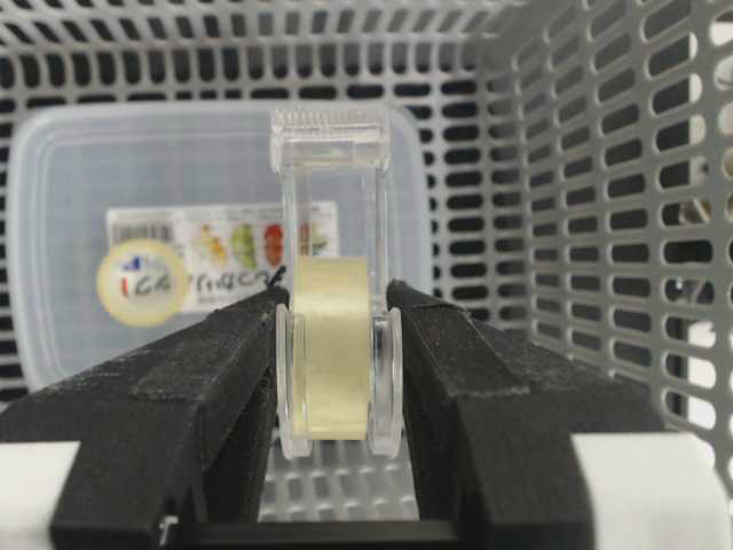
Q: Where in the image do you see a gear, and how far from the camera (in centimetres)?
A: gear not visible
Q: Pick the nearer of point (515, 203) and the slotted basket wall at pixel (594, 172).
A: the slotted basket wall at pixel (594, 172)
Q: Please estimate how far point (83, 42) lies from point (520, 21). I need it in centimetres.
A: 25.6 cm
